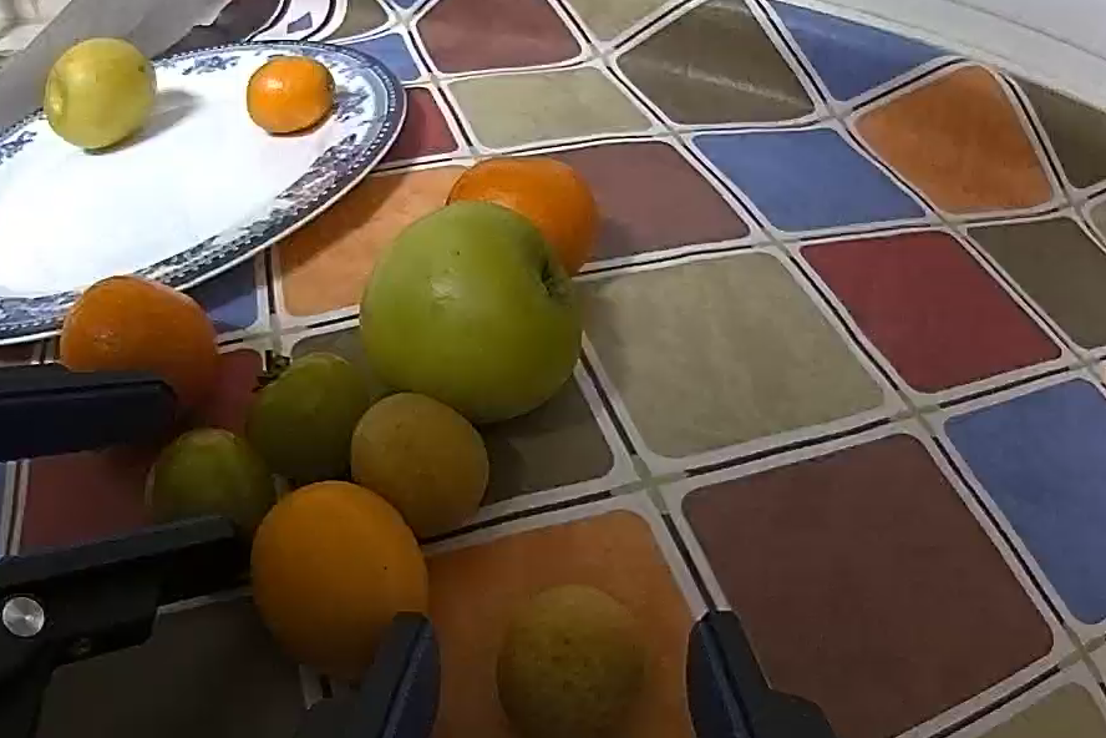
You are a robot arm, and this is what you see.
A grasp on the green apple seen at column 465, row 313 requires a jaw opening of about 2 inches.
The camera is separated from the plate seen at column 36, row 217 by 10 inches.
